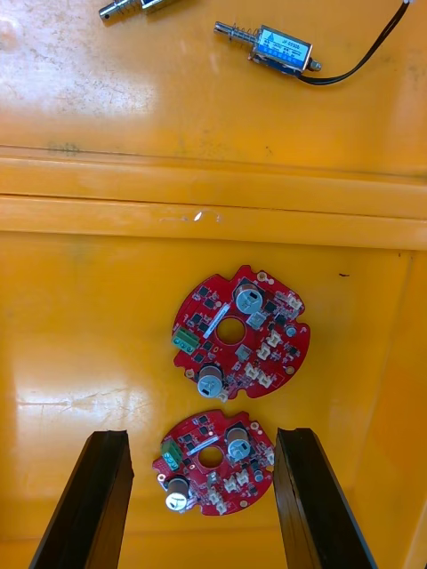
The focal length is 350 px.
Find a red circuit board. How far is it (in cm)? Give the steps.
Location: (189, 436)
Edge pixels: (189, 490), (256, 422)
Size in the image = √((256 − 189)² + (490 − 422)²) = 95 px
True size ≈ 7.7 cm
Distance = focal length × true size / size in the image = 350 × 7.7 / 95 = 28.4 cm
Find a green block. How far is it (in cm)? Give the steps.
Location: (186, 340)
Edge pixels: (175, 333), (196, 347)
Size in the image = √((196 − 175)² + (347 − 333)²) = 25 px
True size ≈ 1.6 cm
Distance = focal length × true size / size in the image = 350 × 1.6 / 25 = 22.4 cm
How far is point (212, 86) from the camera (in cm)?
19.7
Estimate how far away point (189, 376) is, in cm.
24.4
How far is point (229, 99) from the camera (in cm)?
20.0
